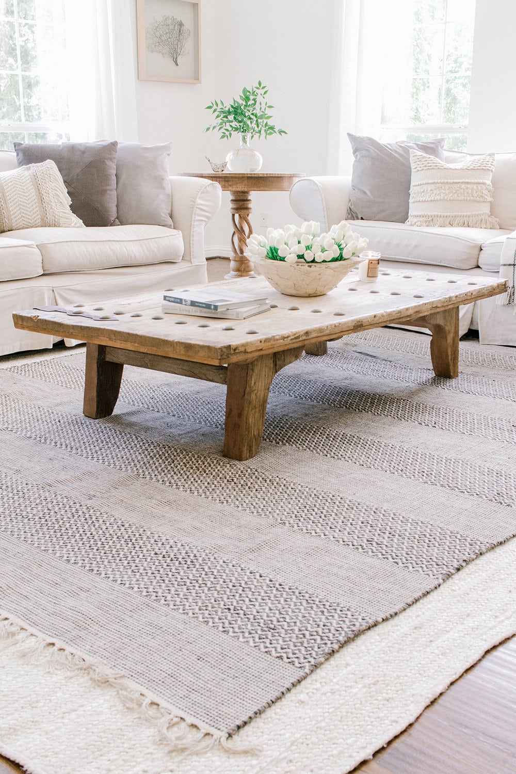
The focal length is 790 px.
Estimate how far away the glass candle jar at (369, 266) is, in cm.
285.4
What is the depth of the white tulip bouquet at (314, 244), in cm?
244.3
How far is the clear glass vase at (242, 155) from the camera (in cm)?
478.1
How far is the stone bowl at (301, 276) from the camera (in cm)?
244.7
